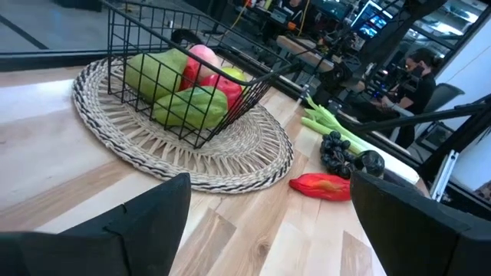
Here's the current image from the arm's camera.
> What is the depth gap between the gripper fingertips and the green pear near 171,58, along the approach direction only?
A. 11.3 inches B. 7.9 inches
A
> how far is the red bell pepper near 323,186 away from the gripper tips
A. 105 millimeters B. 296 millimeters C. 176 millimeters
B
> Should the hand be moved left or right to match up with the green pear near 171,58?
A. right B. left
B
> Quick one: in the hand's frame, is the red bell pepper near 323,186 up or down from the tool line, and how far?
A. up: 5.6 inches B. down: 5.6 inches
B
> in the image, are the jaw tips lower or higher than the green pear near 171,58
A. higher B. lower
B
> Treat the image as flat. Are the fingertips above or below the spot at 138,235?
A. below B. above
B
